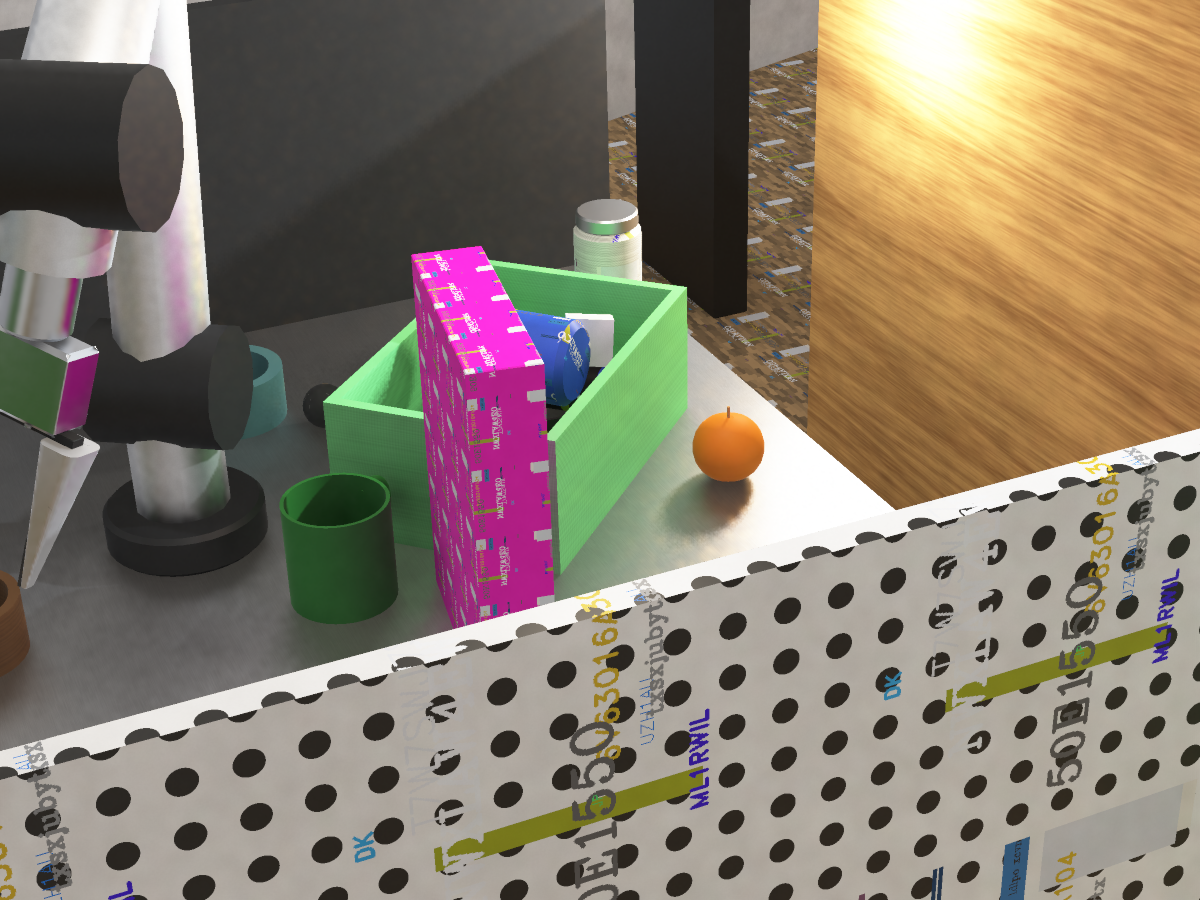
the box located at (482, 440) camera depth: 4.3 ft
the surface at (97, 73) depth: 3.8 ft
distance camera to the surface at (517, 243): 6.8 ft
farther from camera (the surface at (34, 56) vs the mug located at (340, 555)): the mug located at (340, 555)
the surface at (301, 108) camera range: 6.3 ft
the surface at (999, 510) or the surface at (926, 452) farther away: the surface at (926, 452)
camera range to the surface at (210, 557): 5.2 ft
straight-line distance the box located at (482, 440) to the mug located at (340, 555): 0.8 ft
